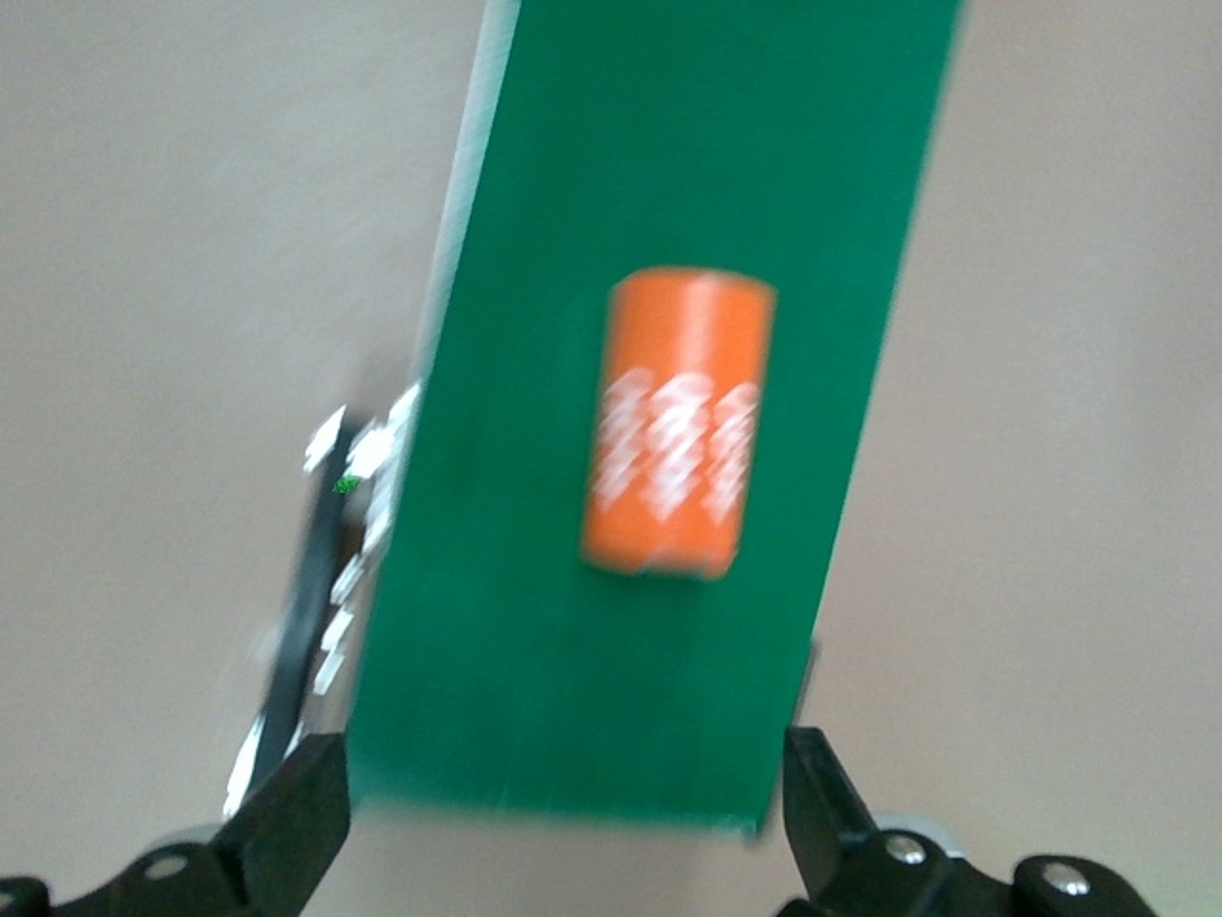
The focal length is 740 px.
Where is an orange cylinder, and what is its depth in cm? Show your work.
Position in the image: (690, 333)
Edge pixels: (600, 412), (755, 432)
Apparent size = sqrt((755 - 600)**2 + (432 - 412)**2) = 156 px
Actual size ~ 5.1 cm
Depth = focal length * actual size / apparent size = 740 * 5.1 / 156 = 24.2 cm
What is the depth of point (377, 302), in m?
0.28
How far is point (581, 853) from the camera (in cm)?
32.5
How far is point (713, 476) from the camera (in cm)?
22.6
